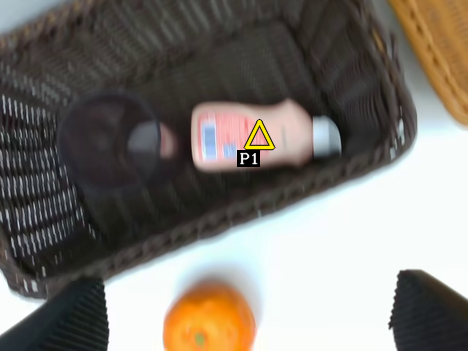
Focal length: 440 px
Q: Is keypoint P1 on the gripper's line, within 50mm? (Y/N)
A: Y
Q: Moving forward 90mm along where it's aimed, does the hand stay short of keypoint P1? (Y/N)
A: Y
